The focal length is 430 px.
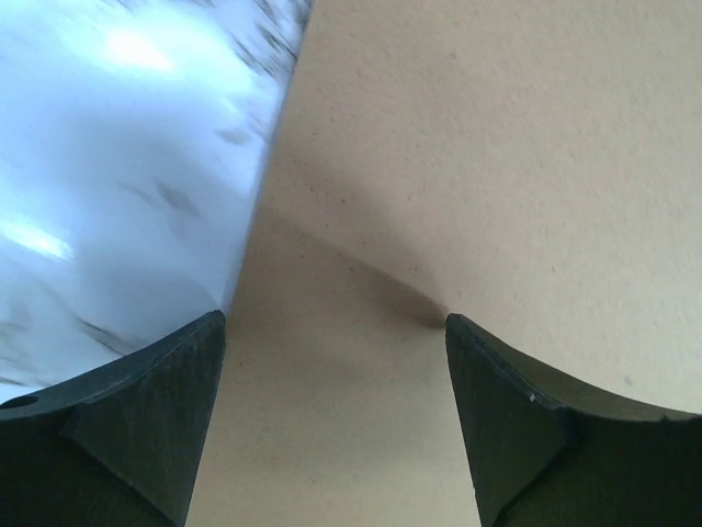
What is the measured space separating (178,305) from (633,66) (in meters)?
0.193

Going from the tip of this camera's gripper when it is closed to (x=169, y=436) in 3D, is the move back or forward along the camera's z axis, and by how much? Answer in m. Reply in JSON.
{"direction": "back", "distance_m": 0.045}

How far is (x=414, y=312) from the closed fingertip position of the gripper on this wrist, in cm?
3.6

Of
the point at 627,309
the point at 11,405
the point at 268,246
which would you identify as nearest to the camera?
the point at 11,405

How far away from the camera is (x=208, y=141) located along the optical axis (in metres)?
0.132

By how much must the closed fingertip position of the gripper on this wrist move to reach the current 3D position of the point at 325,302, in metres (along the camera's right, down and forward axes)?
(-0.004, -0.007, 0.008)

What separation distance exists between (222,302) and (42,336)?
2.14 inches

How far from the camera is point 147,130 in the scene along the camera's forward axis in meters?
0.124

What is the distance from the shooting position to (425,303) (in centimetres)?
16.9

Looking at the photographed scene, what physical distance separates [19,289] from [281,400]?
0.300 feet

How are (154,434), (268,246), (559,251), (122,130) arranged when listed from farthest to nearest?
1. (559,251)
2. (268,246)
3. (122,130)
4. (154,434)

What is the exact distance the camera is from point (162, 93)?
12.3 centimetres

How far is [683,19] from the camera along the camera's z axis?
172 millimetres

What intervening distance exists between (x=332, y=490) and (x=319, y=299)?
0.286 ft

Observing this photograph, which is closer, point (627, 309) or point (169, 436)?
point (169, 436)

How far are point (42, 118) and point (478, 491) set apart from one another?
153 millimetres

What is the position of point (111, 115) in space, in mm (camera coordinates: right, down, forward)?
(-69, -43, 120)

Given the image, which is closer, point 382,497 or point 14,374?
point 14,374

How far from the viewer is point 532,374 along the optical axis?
0.090 meters

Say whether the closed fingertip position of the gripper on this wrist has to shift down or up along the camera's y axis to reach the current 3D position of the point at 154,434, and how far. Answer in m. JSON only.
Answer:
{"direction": "down", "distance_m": 0.018}

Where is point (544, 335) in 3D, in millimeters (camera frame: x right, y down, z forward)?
(83, 29, 187)

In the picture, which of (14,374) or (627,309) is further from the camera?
(627,309)

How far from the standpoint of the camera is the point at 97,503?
75 millimetres

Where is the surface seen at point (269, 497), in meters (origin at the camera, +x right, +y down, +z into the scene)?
(-0.035, 0.093, 0.173)

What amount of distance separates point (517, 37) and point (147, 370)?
0.156 metres

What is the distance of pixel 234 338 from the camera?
5.98 inches

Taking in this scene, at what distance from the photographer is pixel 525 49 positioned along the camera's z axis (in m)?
0.152
